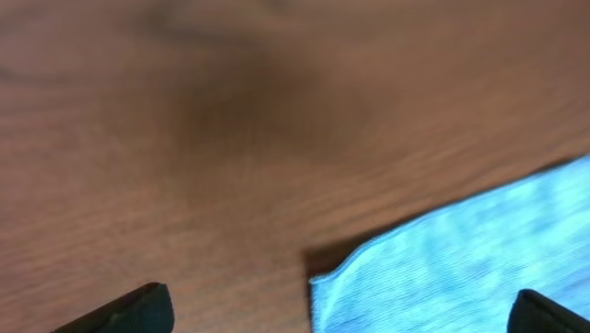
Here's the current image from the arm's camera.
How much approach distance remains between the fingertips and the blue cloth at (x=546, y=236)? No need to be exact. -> That'd be 17 centimeters.
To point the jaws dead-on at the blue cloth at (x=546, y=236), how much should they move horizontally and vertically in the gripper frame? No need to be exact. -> The gripper should go 17 centimeters right and 10 centimeters down.
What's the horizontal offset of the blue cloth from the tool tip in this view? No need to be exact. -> I'd say 17 centimeters right.
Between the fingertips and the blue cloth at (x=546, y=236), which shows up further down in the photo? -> The fingertips are further down in the photo.
